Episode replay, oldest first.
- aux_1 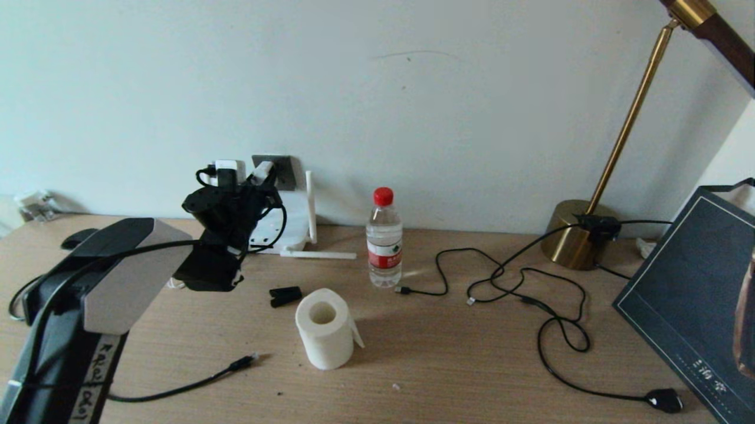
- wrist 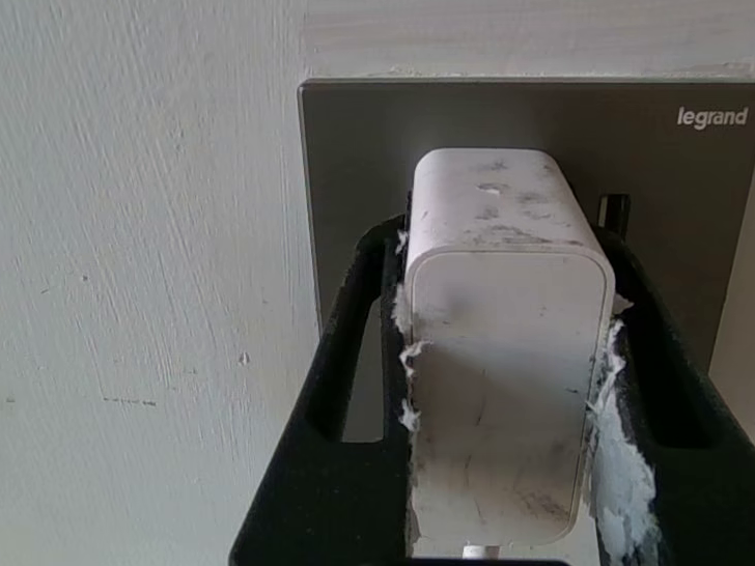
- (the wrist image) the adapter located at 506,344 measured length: 6.9 centimeters
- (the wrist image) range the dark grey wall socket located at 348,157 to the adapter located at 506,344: 5.2 centimeters
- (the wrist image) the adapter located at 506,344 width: 2.8 centimeters
